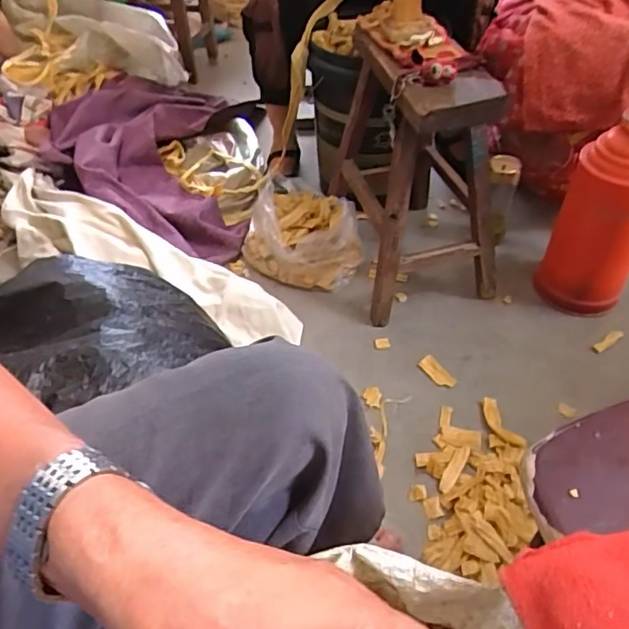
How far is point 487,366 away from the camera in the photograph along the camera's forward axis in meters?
0.993

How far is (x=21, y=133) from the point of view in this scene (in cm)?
150.8

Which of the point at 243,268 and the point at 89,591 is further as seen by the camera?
the point at 243,268

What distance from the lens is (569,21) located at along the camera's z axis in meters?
1.069

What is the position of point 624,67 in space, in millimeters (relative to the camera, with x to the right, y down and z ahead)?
(589, -470, 1044)

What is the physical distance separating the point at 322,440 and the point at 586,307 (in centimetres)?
87.1

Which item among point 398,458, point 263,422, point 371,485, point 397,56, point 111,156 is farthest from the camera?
point 111,156

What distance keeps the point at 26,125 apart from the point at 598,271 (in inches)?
58.56

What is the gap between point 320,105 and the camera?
1242mm

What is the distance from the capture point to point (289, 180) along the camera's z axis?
4.281 feet

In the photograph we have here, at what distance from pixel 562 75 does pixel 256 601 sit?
116.9cm

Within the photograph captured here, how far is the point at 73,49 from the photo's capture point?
1.729 m

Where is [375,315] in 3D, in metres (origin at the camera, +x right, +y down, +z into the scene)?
(0.119, 0.002, 1.078)

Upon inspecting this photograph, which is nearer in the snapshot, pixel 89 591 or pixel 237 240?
pixel 89 591

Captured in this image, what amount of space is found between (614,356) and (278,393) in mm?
859

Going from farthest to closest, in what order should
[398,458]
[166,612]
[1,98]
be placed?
[1,98], [398,458], [166,612]

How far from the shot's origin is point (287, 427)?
1.174 ft

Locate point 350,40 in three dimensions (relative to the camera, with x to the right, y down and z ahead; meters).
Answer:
(0.076, -0.570, 1.143)

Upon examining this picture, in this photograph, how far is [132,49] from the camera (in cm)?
163.2

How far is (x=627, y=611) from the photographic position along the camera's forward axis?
0.308 meters

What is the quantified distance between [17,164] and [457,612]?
1.553m

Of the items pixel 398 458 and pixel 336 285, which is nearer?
pixel 398 458

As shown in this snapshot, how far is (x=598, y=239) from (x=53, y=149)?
1.276m
